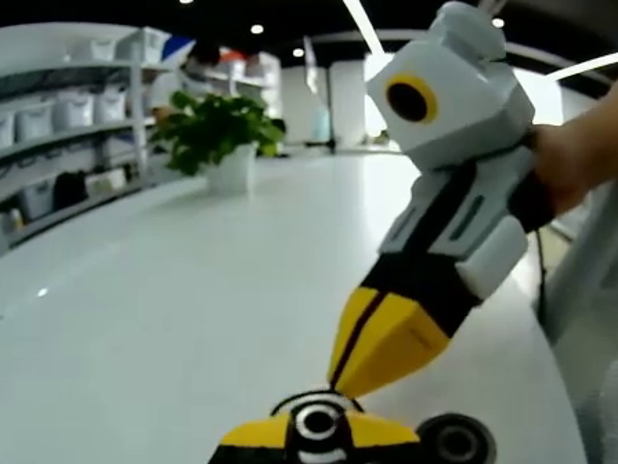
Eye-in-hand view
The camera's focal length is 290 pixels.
Where along the depth axis is the spot at pixel (393, 412), counting from the camera?
1) 13.0 cm
2) 7.5 cm
3) 4.3 cm
4) 22.5 cm

1)

Where along the depth axis is the metal wheel at (317, 424), counting from the camera?
1) 23.9 cm
2) 5.0 cm
3) 10.9 cm

3)

Where along the depth axis is the spot at pixel (351, 69), counting from the camera?
1) 148.6 cm
2) 266.0 cm
3) 476.4 cm

3)

